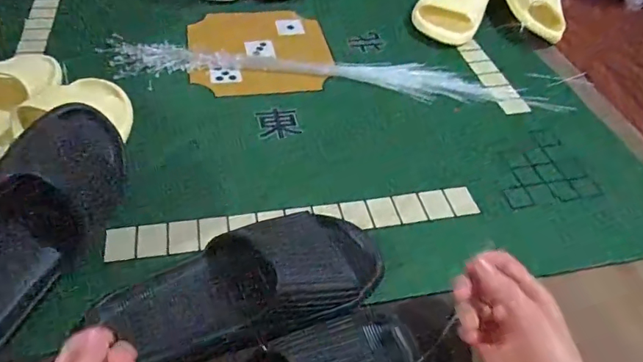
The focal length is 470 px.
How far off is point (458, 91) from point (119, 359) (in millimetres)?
556

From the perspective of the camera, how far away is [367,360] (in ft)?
1.353

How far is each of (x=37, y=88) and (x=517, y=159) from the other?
1.979 ft

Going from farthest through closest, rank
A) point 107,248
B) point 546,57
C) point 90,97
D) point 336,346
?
point 546,57 > point 90,97 > point 107,248 > point 336,346

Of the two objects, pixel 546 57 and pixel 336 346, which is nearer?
pixel 336 346

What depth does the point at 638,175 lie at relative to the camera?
57.3 centimetres

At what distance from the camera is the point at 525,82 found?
770mm

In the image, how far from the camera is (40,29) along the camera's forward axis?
0.712 m

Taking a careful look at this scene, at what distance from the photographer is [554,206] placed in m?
0.564

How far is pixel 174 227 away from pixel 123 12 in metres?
0.472

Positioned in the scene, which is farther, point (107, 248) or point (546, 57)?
point (546, 57)

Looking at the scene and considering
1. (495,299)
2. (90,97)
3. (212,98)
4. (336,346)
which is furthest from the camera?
(212,98)

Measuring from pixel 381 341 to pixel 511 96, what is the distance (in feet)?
1.415

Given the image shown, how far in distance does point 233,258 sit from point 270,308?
59 millimetres

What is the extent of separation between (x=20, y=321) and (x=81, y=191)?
12.8 centimetres

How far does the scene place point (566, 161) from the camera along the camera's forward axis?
1.924 ft

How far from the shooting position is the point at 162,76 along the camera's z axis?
2.133 feet

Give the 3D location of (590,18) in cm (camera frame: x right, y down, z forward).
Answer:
(49.7, -30.1, 88.0)

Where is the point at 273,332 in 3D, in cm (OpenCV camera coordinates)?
(-4.3, 13.6, 42.3)

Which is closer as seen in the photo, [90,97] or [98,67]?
[90,97]

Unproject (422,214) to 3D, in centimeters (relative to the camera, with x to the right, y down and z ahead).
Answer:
(11.2, 3.7, 53.1)

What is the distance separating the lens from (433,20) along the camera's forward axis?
76.7 cm

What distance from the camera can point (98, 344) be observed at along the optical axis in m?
0.294
